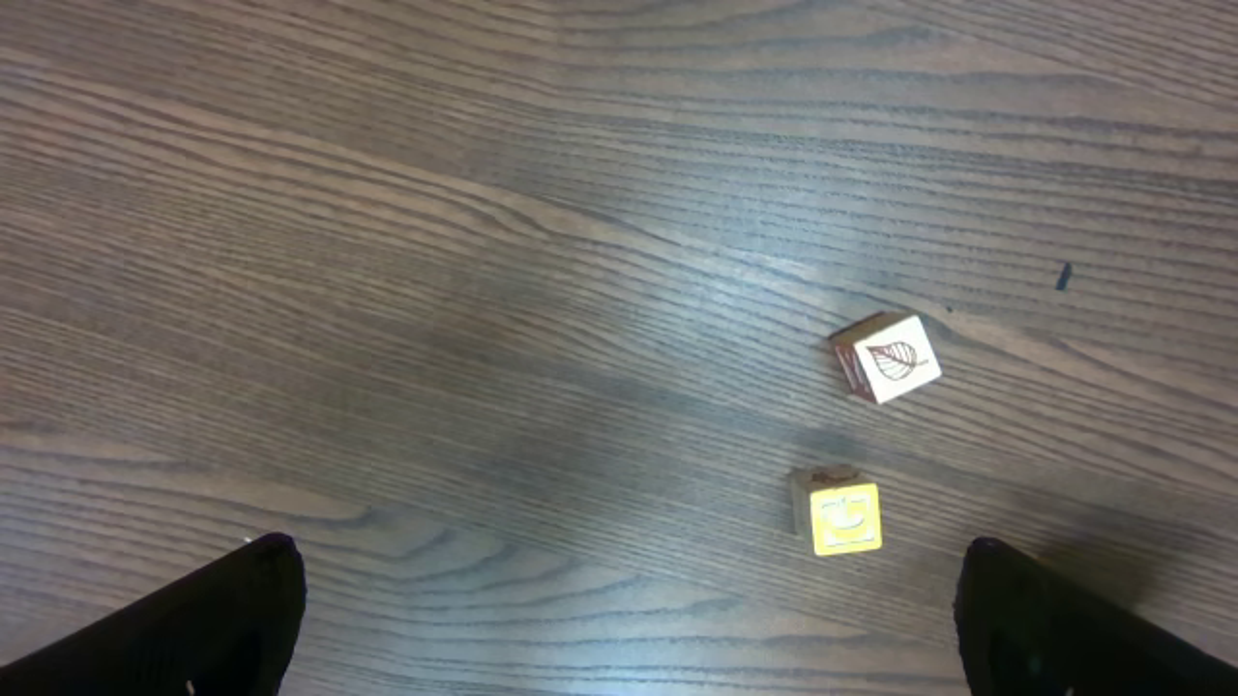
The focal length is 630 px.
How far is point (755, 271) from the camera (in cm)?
29.4
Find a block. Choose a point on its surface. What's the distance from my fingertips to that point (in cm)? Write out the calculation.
Where the fingertips would meet: pixel (615, 571), depth ≈ 9.5 cm
Block: pixel (883, 348), depth ≈ 26.8 cm
Forward = object depth - fingertip depth = 26.8 - 9.5 = 17.3 cm
Right of the fingertips ≈ 11.2 cm
Down from the fingertips ≈ -3.4 cm
Total distance = √(forward² + right² + down²) = √(17.3² + 11.2² + (-3.4)²) = 20.9 cm
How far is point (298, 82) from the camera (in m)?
0.284
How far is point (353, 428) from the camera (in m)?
0.297
